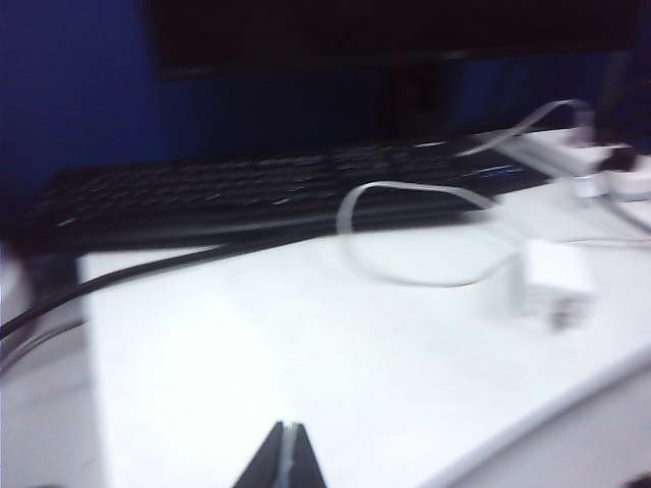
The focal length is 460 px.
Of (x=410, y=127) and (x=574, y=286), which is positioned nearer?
(x=574, y=286)

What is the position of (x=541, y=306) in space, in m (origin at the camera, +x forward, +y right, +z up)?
(0.343, 0.154, -0.045)

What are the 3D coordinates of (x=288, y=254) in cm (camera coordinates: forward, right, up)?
(40.5, -4.0, -0.8)

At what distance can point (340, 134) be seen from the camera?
25.90 inches

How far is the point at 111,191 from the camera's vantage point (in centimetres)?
45.9

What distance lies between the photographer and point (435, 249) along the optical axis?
415 mm

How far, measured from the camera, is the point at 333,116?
0.637m

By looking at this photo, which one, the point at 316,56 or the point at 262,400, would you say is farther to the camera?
the point at 316,56

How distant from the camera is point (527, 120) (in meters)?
0.775

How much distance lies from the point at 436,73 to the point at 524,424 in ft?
1.446

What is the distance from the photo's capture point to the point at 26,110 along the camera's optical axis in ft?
1.611

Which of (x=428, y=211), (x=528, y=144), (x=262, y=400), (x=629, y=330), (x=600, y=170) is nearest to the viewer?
(x=262, y=400)

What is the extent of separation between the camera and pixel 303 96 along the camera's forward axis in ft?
1.977

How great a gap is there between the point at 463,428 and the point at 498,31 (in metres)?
0.432

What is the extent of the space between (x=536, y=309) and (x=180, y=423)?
253mm

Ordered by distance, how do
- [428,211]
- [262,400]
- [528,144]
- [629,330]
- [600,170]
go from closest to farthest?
[262,400], [629,330], [428,211], [600,170], [528,144]

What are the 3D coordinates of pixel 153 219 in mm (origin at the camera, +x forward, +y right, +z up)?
(418, -164, 24)

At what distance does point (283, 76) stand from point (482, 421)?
467mm

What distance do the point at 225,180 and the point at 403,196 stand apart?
0.609 feet

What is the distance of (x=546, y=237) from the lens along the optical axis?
436 millimetres

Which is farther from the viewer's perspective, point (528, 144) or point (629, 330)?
point (528, 144)

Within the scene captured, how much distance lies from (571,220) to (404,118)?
23.9 centimetres

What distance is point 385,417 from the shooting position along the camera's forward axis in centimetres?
25.6
